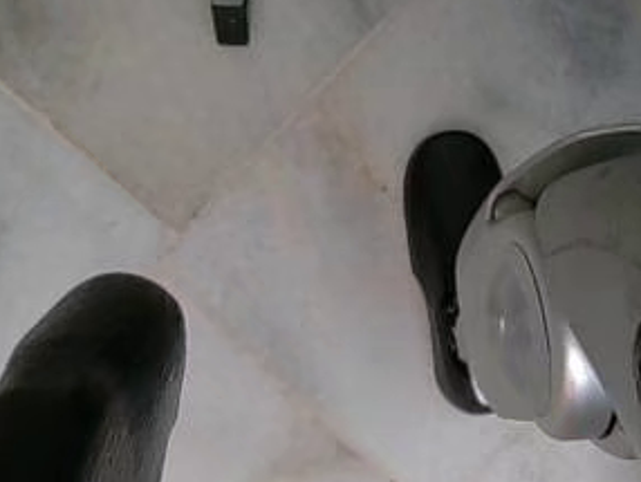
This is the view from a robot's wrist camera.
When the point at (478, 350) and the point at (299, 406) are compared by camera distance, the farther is the point at (299, 406).
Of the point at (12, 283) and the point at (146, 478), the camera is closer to the point at (146, 478).
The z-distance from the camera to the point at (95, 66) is 61.9 centimetres.
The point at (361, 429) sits 63.3 centimetres from the camera.
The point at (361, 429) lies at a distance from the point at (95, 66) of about 30.6 centimetres.
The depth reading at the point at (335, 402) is 63.2 centimetres.
